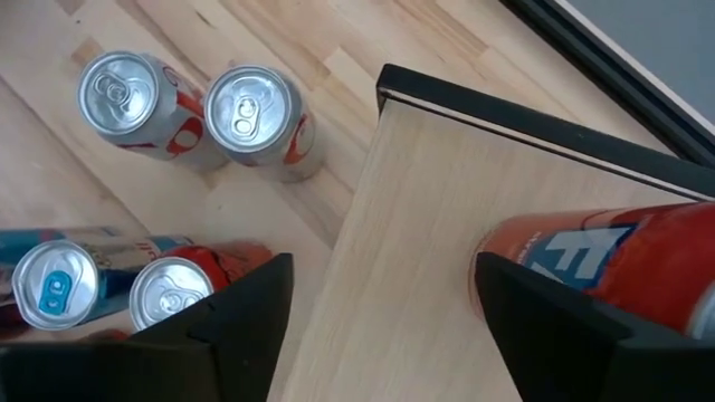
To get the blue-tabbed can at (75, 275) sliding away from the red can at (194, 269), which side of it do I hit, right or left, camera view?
right

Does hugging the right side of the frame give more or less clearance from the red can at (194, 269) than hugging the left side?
more

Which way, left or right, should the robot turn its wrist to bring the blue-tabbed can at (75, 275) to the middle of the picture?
left

